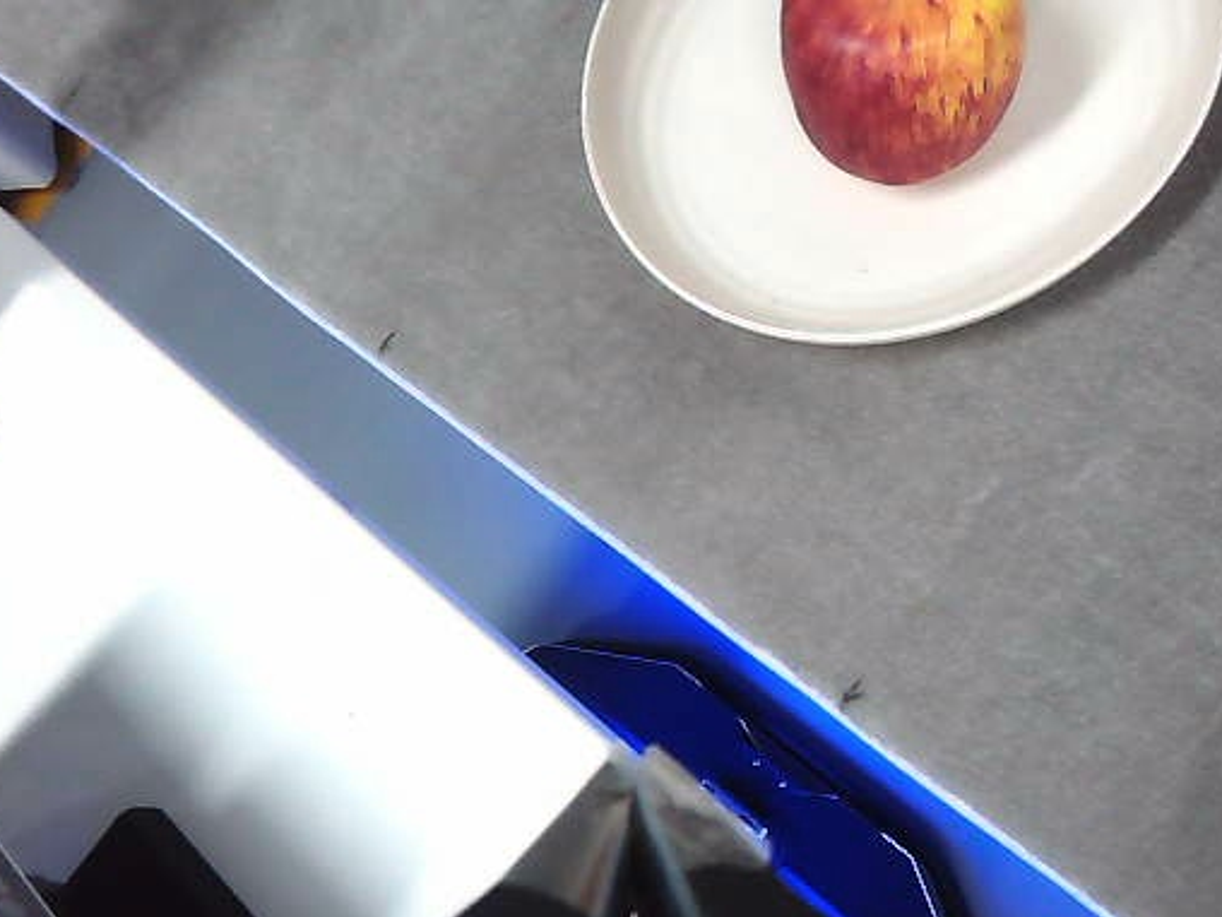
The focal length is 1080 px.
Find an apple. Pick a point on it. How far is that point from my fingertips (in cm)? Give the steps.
Where the fingertips would meet: at (636, 783), depth ≈ 13.4 cm
Apple: at (903, 85), depth ≈ 30.1 cm
Ahead = object depth - fingertip depth = 30.1 - 13.4 = 16.7 cm
Right of the fingertips ≈ 7.4 cm
Down from the fingertips ≈ -16.1 cm
Total distance = √(ahead² + right² + down²) = √(16.7² + 7.4² + (-16.1)²) = 24.3 cm
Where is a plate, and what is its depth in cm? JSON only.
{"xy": [787, 246], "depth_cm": 36.4}
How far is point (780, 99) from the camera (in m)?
0.377
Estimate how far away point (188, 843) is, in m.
0.402
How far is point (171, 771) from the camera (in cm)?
39.6
